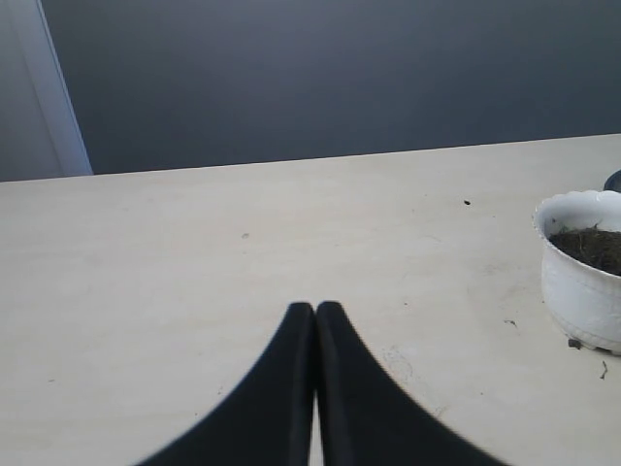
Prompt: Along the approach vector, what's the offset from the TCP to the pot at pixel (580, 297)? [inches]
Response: Roughly 8.2 inches ahead of the tips.

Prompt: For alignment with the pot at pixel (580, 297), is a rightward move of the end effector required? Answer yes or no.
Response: yes

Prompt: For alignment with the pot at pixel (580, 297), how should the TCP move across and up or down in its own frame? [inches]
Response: You'd move 7.7 inches to the right and 4.4 inches down.

